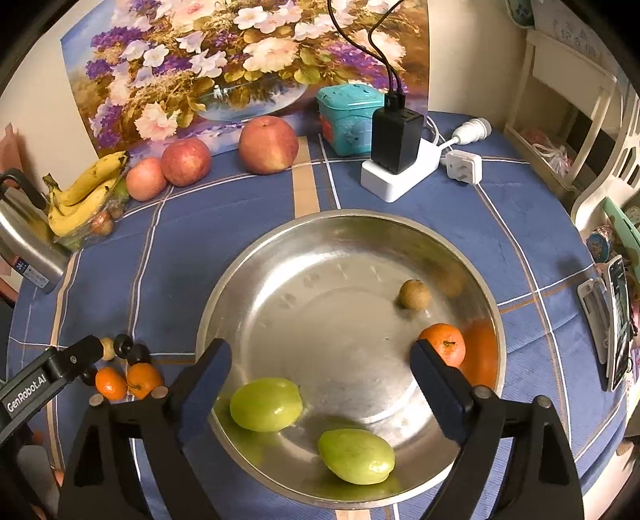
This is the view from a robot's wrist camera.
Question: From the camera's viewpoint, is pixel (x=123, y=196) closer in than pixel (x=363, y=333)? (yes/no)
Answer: No

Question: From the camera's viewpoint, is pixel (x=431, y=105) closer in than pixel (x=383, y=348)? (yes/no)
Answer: No

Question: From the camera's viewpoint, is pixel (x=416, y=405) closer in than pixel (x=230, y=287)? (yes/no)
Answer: Yes

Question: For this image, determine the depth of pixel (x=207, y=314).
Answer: 0.173 metres

